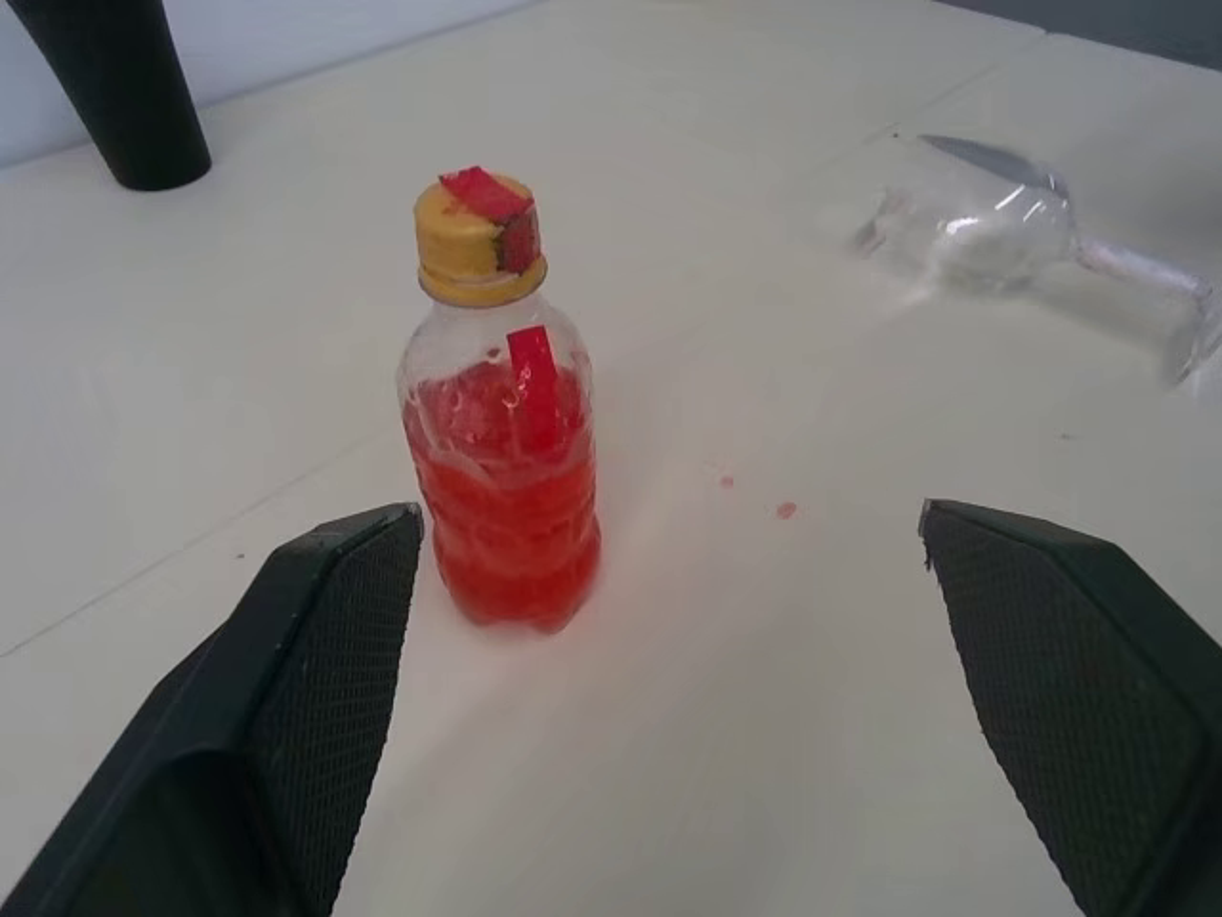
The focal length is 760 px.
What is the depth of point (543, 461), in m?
0.217
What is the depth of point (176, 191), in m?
0.485
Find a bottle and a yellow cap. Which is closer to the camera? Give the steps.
Bottle: pixel (493, 371), depth ≈ 20.1 cm
Yellow cap: pixel (468, 258), depth ≈ 17.8 cm
Compare the depths: 17.8 < 20.1
Closer: yellow cap
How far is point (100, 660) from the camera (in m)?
0.267
